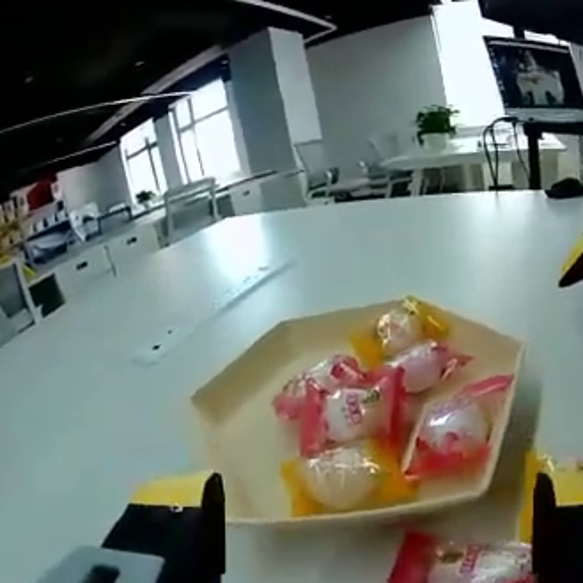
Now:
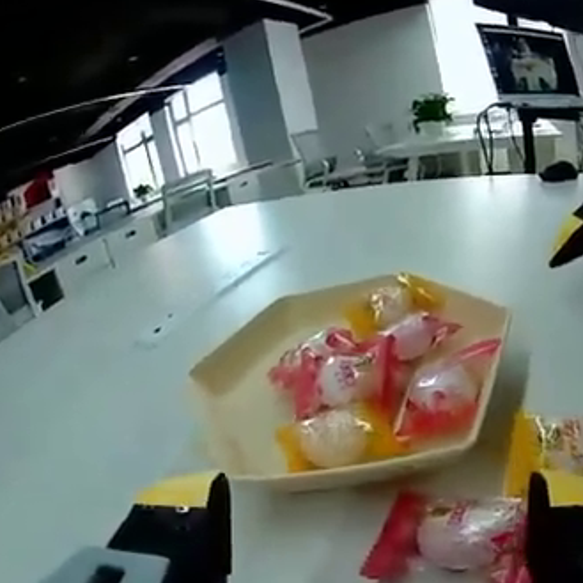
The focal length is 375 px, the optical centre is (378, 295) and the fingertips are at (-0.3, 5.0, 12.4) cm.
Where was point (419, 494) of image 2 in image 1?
[429, 535]
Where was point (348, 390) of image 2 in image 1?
[354, 427]
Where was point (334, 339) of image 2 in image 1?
[339, 369]
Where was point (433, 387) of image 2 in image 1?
[445, 427]
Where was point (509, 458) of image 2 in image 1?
[521, 501]
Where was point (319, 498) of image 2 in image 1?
[325, 540]
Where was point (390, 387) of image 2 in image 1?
[399, 421]
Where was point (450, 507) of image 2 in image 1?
[462, 552]
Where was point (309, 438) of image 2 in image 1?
[315, 477]
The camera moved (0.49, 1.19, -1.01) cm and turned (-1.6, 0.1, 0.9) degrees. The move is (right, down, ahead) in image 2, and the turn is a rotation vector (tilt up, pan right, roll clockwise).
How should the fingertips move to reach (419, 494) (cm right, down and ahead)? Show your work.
Same point in image 1: (429, 535)
Lens distortion: too large to triangulate
Estimated depth ≈ 15.9 cm
Right of the camera ≈ 2.0 cm
Down from the camera ≈ 9.4 cm
From the fingertips = (right, down, depth) - fingertips = (2.0, 9.4, 15.9) - (-0.3, 5.0, 12.4) = (2.3, 4.4, 3.5) cm
Would closing now pinch that exact spot? no
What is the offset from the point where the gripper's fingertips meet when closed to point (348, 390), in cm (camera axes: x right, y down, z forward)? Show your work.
Same point in image 1: (354, 427)
Lens distortion: too large to triangulate
Estimated depth ≈ 19.7 cm
Right of the camera = (x - centre x) * depth / focal length = (348 - 378) * 19.7 / 375 = -1.6 cm
Down from the camera = (y - centre y) * depth / focal length = (390 - 295) * 19.7 / 375 = 5.0 cm
From the fingertips = (right, down, depth) - fingertips = (-1.6, 5.0, 19.7) - (-0.3, 5.0, 12.4) = (-1.3, 0.0, 7.3) cm
Would closing now pinch that exact spot? no
